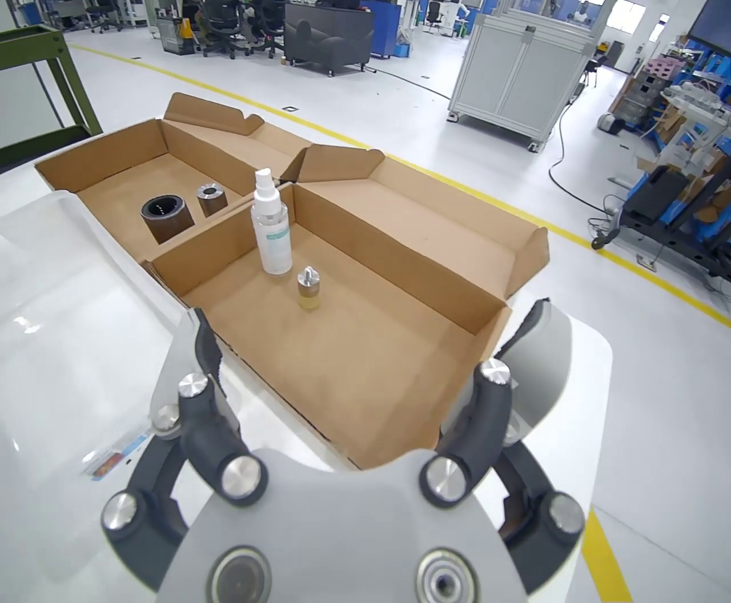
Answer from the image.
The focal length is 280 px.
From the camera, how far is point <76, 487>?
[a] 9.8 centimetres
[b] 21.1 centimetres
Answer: b
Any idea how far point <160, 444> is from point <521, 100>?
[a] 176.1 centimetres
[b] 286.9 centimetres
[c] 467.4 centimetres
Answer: b
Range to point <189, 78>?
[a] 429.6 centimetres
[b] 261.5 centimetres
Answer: b
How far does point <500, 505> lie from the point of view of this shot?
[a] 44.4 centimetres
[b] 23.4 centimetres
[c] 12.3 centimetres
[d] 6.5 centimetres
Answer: b
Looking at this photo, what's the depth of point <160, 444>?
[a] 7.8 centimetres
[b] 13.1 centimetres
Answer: a
